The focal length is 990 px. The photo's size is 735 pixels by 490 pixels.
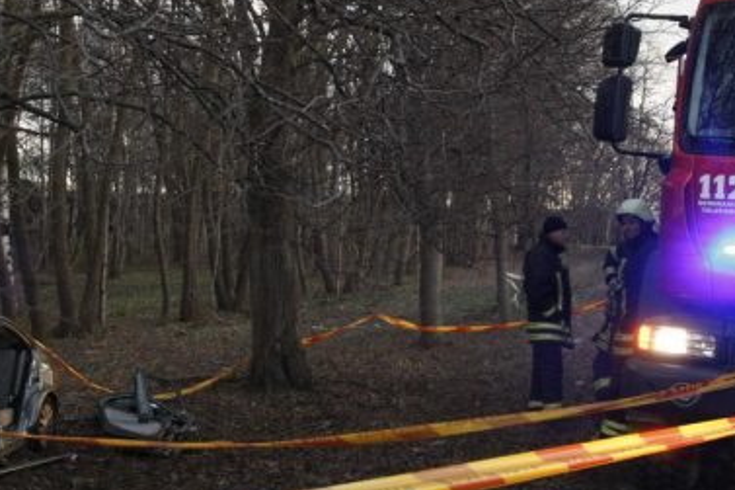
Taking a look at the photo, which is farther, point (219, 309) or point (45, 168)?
point (219, 309)

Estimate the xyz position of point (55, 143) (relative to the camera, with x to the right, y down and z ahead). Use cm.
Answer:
(-180, -58, 588)

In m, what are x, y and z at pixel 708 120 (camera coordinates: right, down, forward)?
(2.02, -0.74, 5.81)

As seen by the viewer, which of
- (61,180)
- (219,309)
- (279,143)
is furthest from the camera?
(219,309)

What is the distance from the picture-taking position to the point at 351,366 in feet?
42.7

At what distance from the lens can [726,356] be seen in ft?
18.1

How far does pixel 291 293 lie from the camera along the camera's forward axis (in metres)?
10.7

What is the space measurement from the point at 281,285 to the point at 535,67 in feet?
13.8

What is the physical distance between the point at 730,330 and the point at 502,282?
44.8 ft

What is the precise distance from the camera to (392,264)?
37.1 metres

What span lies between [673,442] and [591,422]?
194 inches

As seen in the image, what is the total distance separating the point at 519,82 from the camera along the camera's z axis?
24.4 ft

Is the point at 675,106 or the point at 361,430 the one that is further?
the point at 361,430

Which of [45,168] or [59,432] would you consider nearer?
[59,432]

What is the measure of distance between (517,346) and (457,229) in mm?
3008

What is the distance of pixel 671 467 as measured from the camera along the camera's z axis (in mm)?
6391

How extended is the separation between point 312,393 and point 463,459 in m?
3.43

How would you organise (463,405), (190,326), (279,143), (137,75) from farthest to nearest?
(190,326)
(463,405)
(279,143)
(137,75)

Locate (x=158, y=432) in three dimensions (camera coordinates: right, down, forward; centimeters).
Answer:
(-163, 148, 789)

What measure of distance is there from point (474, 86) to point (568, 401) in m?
5.60

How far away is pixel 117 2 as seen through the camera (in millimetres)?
4819

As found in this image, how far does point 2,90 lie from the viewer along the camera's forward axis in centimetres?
495

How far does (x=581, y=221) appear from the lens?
23527 mm
